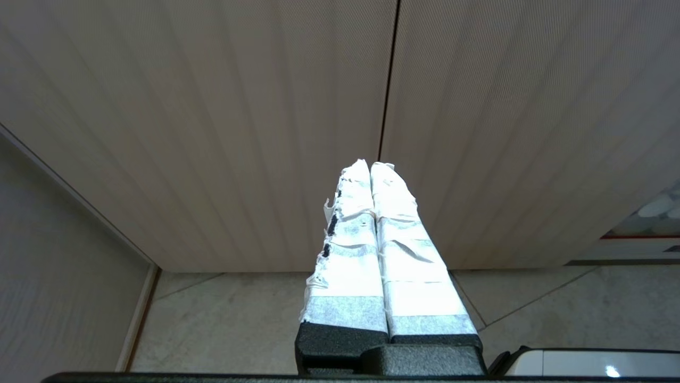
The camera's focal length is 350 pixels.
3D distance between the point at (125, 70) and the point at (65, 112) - 105 mm
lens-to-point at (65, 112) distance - 369 mm
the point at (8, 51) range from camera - 312 mm
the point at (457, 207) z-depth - 530 mm
